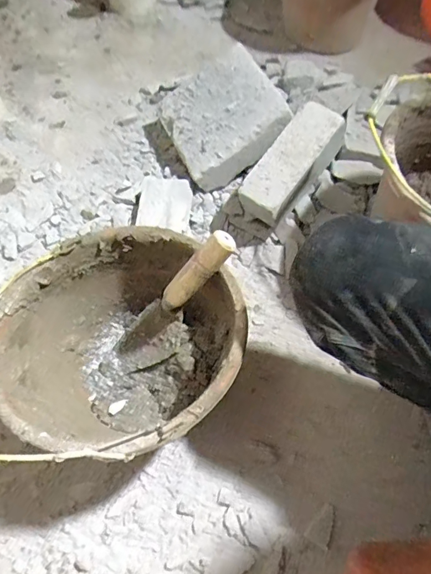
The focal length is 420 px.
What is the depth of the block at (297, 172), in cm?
69.1
